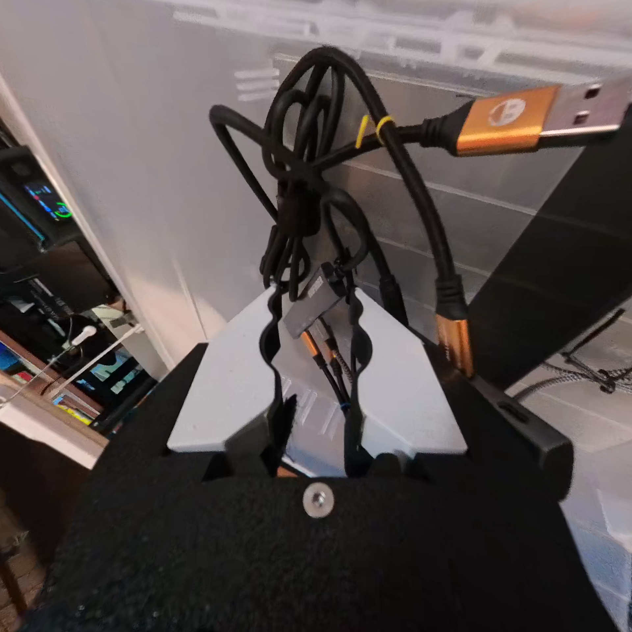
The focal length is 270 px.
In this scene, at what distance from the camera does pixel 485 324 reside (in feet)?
0.478

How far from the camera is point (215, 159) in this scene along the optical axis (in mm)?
169

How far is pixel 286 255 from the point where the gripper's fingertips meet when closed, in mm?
31

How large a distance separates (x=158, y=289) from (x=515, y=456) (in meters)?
0.355

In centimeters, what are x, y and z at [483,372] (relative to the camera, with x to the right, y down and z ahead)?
(10.5, 3.5, 16.6)

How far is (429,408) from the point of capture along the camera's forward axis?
71mm

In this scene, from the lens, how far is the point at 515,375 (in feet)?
0.499

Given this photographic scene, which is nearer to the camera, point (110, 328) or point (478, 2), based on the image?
point (478, 2)

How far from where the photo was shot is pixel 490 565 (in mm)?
42

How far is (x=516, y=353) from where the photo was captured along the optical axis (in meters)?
0.142

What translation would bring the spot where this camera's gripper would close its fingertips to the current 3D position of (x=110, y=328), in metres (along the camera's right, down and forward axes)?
(-0.414, 0.041, 0.383)

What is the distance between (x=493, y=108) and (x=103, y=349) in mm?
2583

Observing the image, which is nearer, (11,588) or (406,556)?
(406,556)

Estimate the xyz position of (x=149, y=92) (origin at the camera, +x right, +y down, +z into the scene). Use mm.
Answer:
(-87, -116, 138)

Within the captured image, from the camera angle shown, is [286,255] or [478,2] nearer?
[478,2]

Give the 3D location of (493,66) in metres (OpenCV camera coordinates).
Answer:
(0.063, -0.089, 0.094)

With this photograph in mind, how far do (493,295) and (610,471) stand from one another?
16.2 cm

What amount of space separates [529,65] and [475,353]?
0.132 metres

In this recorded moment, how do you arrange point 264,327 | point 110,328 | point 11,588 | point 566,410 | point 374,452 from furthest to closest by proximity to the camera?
point 11,588, point 110,328, point 566,410, point 264,327, point 374,452

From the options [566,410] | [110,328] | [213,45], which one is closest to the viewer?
[213,45]

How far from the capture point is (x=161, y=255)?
0.269 m

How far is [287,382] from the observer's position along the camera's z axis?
0.247 m

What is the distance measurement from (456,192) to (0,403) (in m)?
0.375

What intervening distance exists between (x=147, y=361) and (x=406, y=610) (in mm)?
660

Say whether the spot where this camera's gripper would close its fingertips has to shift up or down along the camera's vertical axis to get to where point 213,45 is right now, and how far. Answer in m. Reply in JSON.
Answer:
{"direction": "up", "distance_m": 0.114}

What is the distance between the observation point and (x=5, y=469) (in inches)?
97.00

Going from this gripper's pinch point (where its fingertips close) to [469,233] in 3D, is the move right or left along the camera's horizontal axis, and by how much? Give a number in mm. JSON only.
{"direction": "right", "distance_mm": 77}
